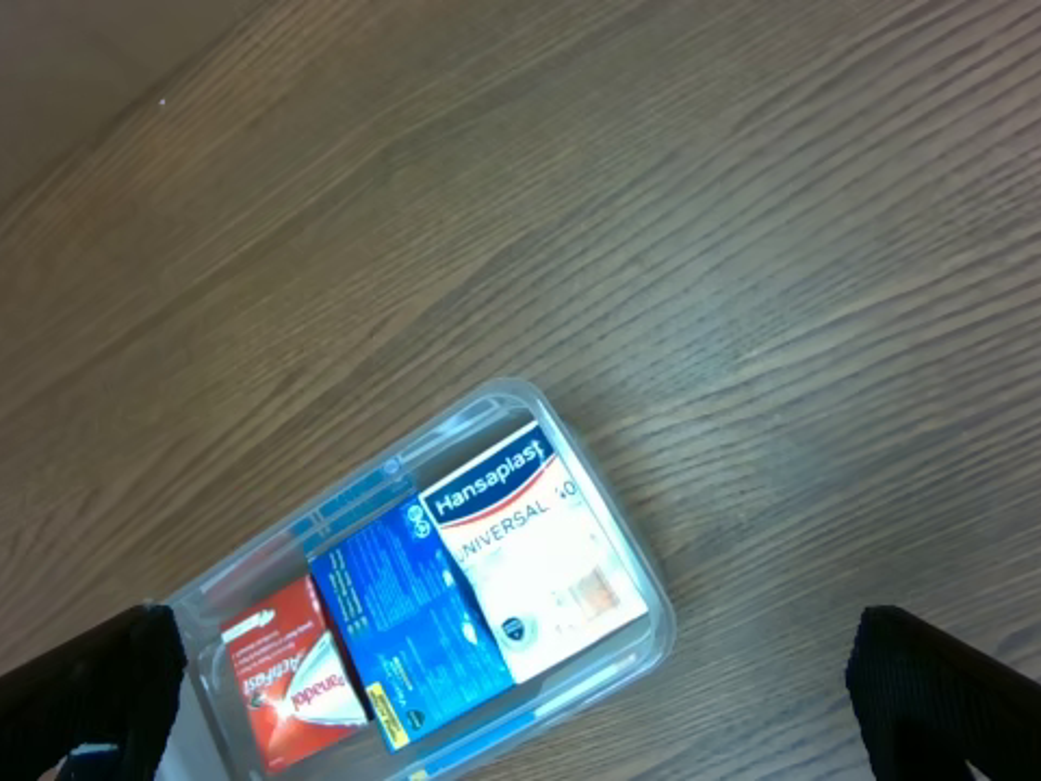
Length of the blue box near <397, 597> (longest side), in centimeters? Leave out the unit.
11.0

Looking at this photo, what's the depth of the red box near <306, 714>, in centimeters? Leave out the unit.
38.6

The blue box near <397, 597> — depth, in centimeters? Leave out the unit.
37.3

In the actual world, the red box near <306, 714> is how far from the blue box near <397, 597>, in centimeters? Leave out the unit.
8.8

